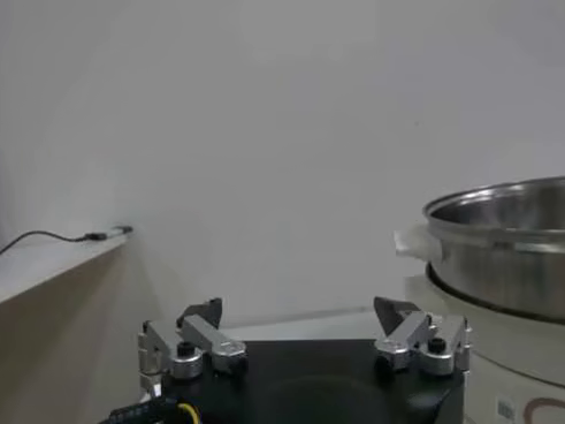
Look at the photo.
Query: distance camera the spot at pixel (378, 244)
No need to be exact.
Result: 27 inches.
Query: Depth estimate for the spot at pixel (402, 137), please. No need to be exact.
Result: 26 inches.
Query: Give me the range from the camera to the spot at pixel (543, 332). No need to be exact.
Result: 12 inches.
Query: What's the camera's distance to the spot at pixel (453, 21)? No need to be exact.
Result: 25 inches.
Query: How far off is the spot at pixel (532, 364) from whoever took this picture? No need to be exact.
Result: 12 inches.
Query: Identify the one closer to the camera: the spot at pixel (474, 309) or the spot at pixel (48, 29).
Result: The spot at pixel (474, 309).
Query: Between the spot at pixel (532, 364) and the spot at pixel (378, 244), what's the distance? No need to be exact.
Result: 16 inches.
